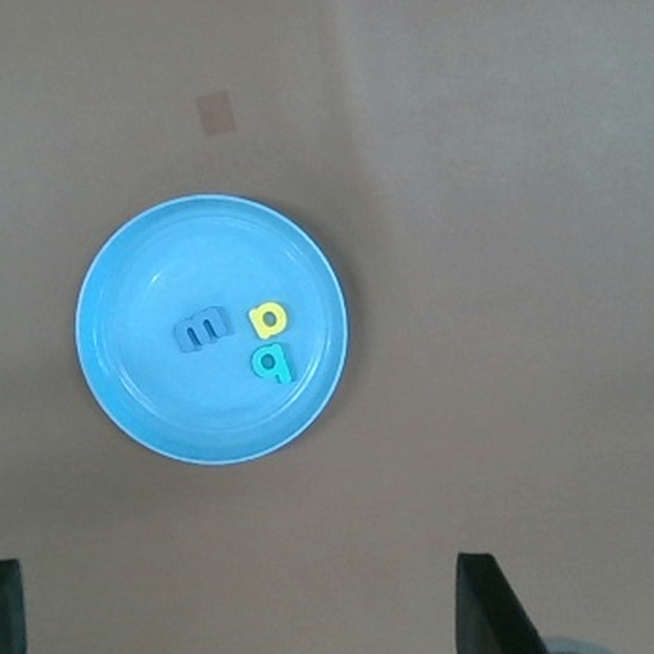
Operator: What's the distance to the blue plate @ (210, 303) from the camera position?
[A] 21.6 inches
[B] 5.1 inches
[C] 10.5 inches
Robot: [A] 21.6 inches
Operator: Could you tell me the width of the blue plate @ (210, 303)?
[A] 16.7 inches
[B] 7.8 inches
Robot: [B] 7.8 inches
